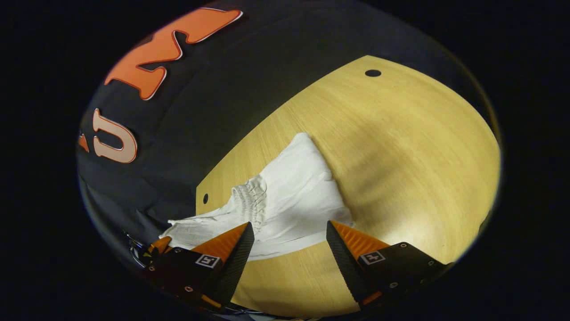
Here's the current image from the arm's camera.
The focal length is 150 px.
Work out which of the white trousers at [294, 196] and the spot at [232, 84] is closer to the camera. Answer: white trousers at [294, 196]
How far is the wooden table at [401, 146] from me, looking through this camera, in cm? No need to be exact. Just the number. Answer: 20
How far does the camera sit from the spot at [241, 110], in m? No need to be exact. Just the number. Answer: 0.44
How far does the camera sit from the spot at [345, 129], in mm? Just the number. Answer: 295
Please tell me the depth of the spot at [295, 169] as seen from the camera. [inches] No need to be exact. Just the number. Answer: 12
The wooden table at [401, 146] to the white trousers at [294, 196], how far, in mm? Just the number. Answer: 238
